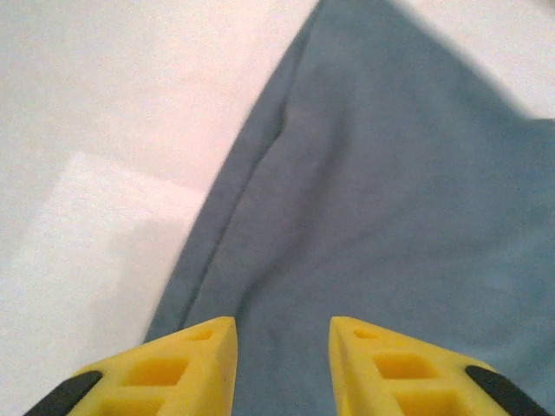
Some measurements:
Euclidean distance pixel (438, 103) to the cloth located at (391, 198) - 0.076 m.
pixel (372, 310) camera range - 0.191 m.
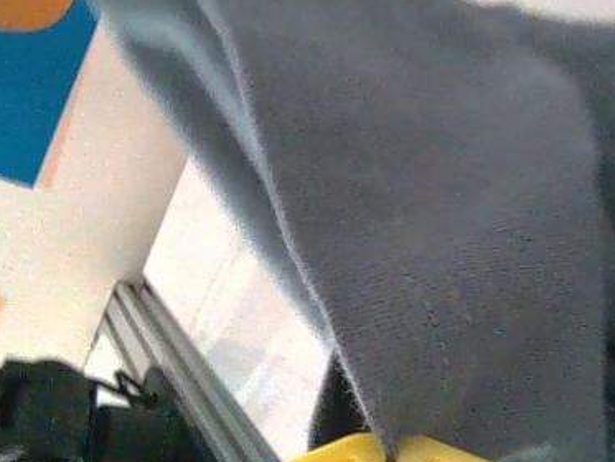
Euclidean distance pixel (269, 70) to pixel (480, 443) - 0.076 m.
the t-shirt located at (437, 216) camera range - 0.116 m.
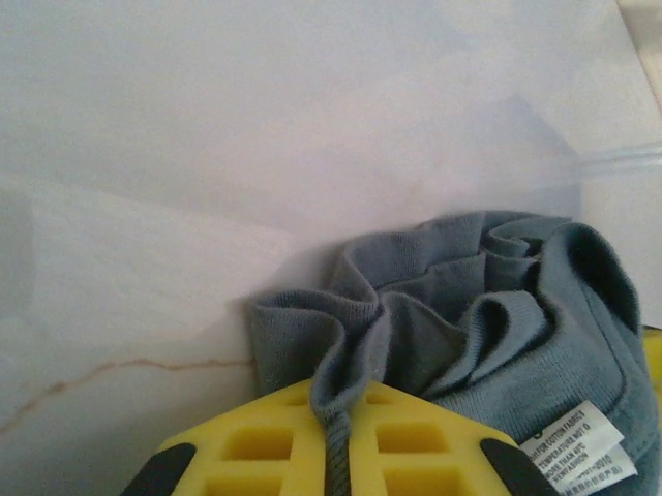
Euclidean distance pixel (21, 127) to pixel (449, 415) - 0.084 m.
pixel (21, 127) camera range - 0.061 m.
